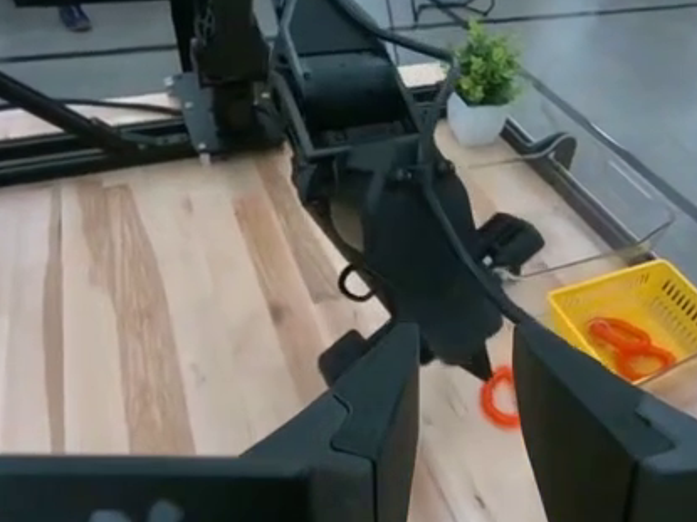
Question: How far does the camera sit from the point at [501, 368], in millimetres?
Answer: Depth: 494 mm.

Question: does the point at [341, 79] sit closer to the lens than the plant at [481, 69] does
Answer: yes

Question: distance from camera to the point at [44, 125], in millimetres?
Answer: 752 mm, roughly.

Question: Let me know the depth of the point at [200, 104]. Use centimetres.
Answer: Its depth is about 77.0 cm.

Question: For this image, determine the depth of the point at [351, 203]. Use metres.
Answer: Maybe 0.295 m.

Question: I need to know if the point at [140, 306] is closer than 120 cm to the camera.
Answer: yes

